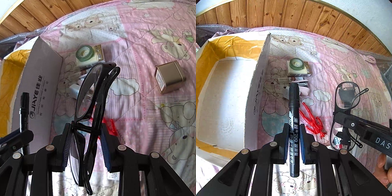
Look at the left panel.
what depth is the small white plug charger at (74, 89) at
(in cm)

25.4 cm

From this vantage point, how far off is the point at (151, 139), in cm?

19.5 cm

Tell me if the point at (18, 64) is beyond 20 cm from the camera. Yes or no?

yes

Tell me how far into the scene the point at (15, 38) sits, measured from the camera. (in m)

0.441 m

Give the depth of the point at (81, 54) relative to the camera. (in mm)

275 mm

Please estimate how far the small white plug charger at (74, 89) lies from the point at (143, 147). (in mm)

198 mm

